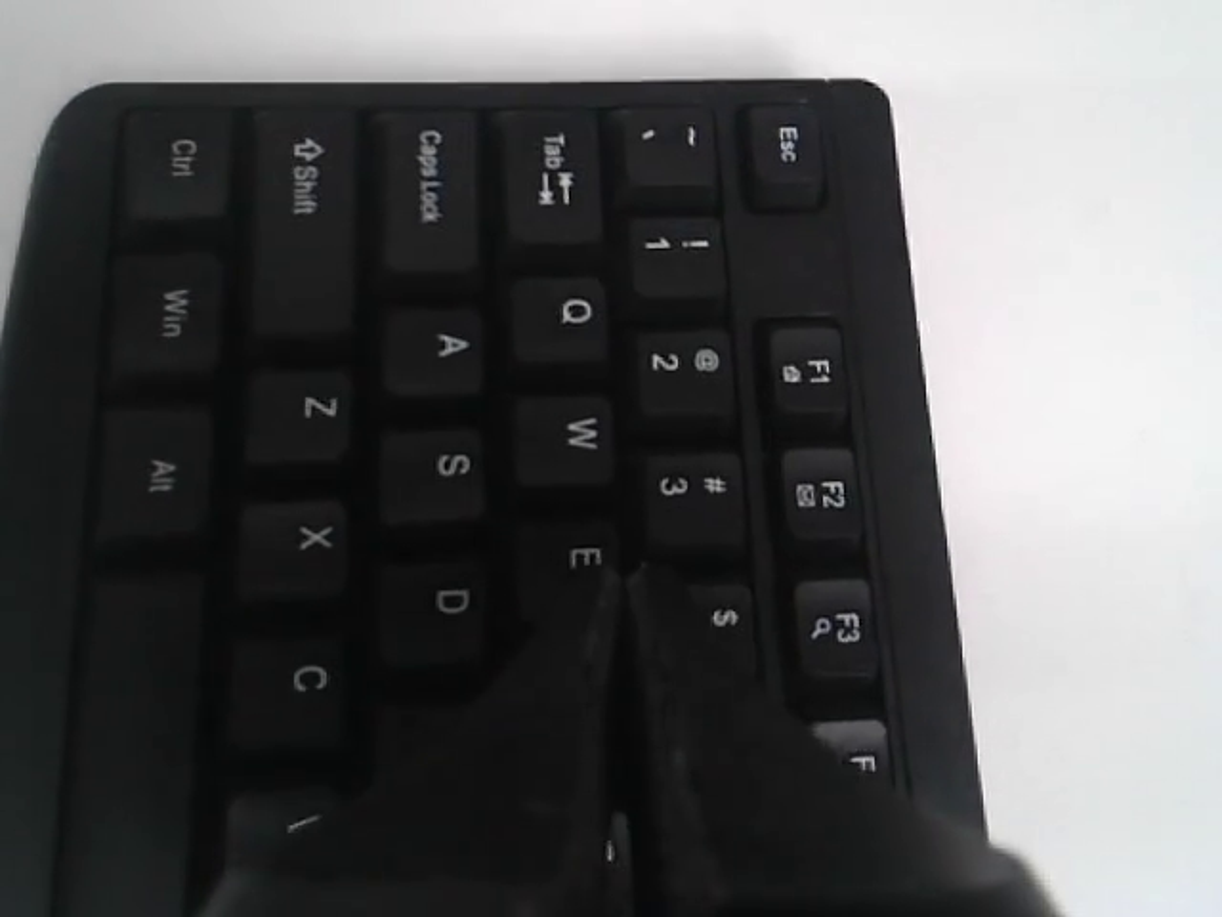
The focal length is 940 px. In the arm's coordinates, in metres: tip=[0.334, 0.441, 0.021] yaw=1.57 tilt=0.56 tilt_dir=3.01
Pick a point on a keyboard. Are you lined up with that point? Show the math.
Keyboard: pixel (442, 344)
Spot straight below the gripper: (612, 678)
Error right in the picture ≈ -0.026 m
Error up in the picture ≈ 0.048 m
Picture right, in the arm's axes = (cos(yaw), sin(yaw)) = (cos(1.57), sin(1.57)) = (0.001, 1.000)
Picture up, in the arm's axes = (-sin(yaw), cos(yaw)) = (-1.000, 0.001)
Move = error right × picture right + error up × picture up = -0.026 × (0.001, 1.000) + 0.048 × (-1.000, 0.001) = (-0.048, -0.026) m
Target = tip + move = (0.334, 0.441) + (-0.048, -0.026) = (0.286, 0.415) m
Distance to move = √((-0.048)² + (-0.026)²) = 0.055 m
Lined up (within 0.02 m)? 0.055 ≥ 0.02, so no
